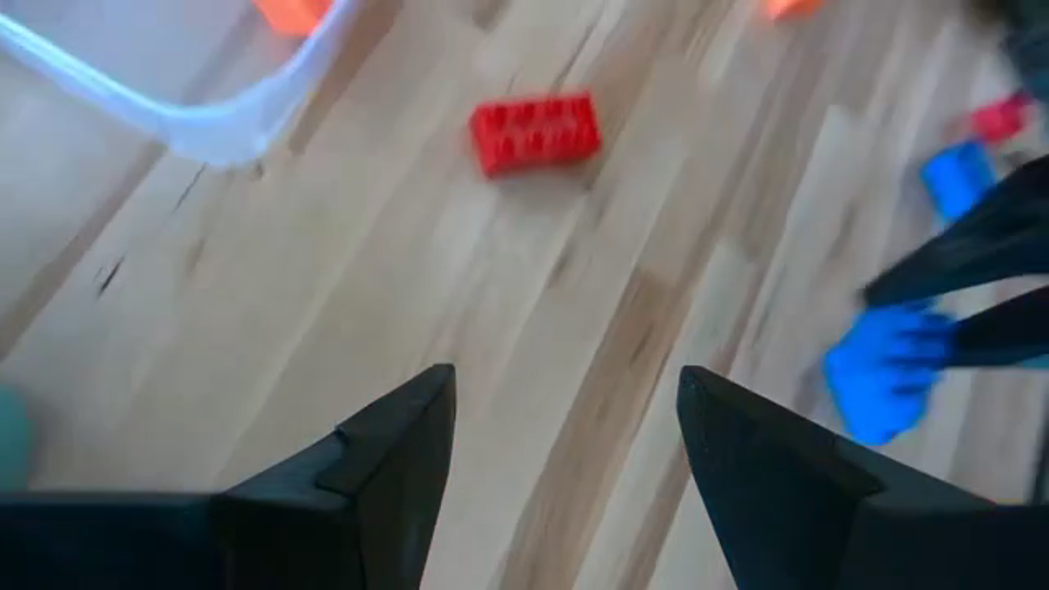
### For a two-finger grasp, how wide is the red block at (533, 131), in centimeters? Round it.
Approximately 3 centimeters.

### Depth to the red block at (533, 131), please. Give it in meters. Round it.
Around 0.27 meters.

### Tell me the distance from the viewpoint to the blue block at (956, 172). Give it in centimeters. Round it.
I'd estimate 40 centimeters.

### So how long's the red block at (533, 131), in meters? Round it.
It comes to about 0.07 meters.

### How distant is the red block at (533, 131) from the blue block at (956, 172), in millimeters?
Roughly 347 millimeters in a straight line.

